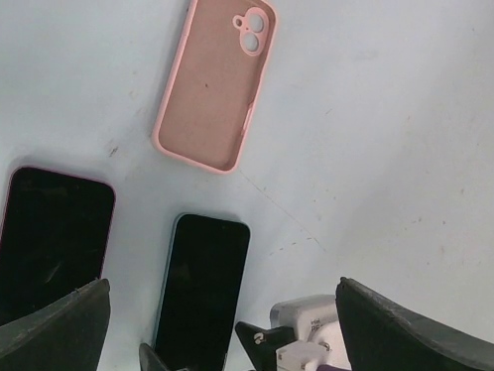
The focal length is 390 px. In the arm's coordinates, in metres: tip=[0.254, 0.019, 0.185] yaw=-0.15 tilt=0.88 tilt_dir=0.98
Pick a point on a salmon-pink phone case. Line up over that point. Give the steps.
Salmon-pink phone case: at (209, 98)
Going straight down, the gripper lands at: (124, 237)
Offset right in the picture: about 0.073 m
Offset up in the picture: about 0.112 m
Picture right, in the arm's axes = (cos(yaw), sin(yaw)) = (cos(-0.15), sin(-0.15)) = (0.989, -0.149)
Picture up, in the arm's axes = (-sin(yaw), cos(yaw)) = (0.149, 0.989)
Move = offset right * picture right + offset up * picture up = 0.073 * (0.989, -0.149) + 0.112 * (0.149, 0.989) = (0.089, 0.100) m
New position = tip + move = (0.254, 0.019) + (0.089, 0.100) = (0.343, 0.119) m
Distance to move = sqrt(0.089^2 + 0.100^2) = 0.134 m
Lined up to begin with (within 0.02 m)? 0.134 >= 0.02, so no
